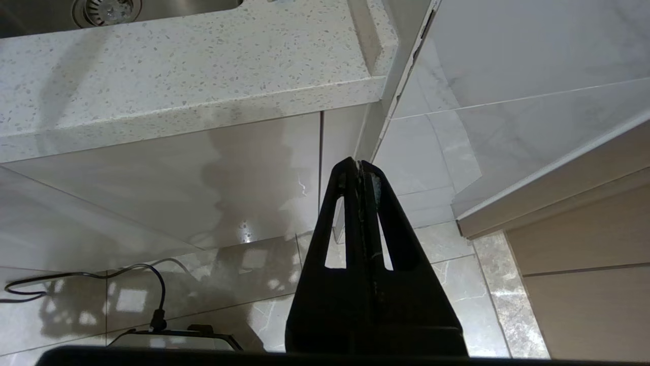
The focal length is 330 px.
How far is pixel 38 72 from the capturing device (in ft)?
0.892

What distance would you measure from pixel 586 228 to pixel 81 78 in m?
0.871

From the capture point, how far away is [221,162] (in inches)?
15.89

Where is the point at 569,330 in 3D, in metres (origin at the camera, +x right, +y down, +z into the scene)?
(0.620, 0.371, 0.829)

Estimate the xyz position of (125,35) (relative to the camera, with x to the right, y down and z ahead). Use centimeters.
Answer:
(-17.6, -13.1, 28.5)

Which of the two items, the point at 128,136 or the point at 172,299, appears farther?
the point at 172,299

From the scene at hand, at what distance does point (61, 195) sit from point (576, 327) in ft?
3.539

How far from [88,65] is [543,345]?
3.884ft

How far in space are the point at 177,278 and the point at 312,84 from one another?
90.3 centimetres

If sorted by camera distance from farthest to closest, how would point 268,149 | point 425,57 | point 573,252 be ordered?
point 573,252, point 268,149, point 425,57

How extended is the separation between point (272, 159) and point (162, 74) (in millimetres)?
172

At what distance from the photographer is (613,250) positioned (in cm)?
64.1

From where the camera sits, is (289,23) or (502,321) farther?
(502,321)

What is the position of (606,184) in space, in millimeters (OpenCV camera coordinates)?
(467, 0, 542)

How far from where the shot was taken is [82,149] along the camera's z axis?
11.23 inches

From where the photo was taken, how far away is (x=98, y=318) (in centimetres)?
98.1

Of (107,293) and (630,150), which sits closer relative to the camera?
(630,150)

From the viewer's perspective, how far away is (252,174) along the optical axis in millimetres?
456

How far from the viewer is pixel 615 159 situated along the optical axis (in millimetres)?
502

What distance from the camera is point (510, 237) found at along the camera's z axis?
3.024 feet

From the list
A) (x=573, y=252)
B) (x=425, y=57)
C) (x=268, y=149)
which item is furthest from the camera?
(x=573, y=252)

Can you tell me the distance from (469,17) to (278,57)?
150mm

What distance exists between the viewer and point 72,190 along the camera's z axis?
38.9cm
